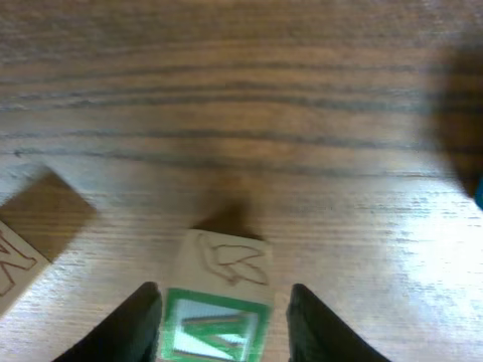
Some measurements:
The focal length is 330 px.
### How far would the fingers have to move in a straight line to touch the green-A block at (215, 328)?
0.9 centimeters

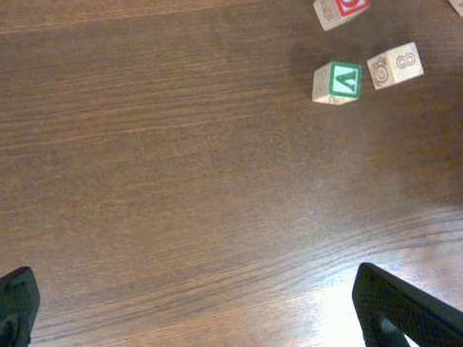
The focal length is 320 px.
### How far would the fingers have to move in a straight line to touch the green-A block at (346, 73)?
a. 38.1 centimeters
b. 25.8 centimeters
b.

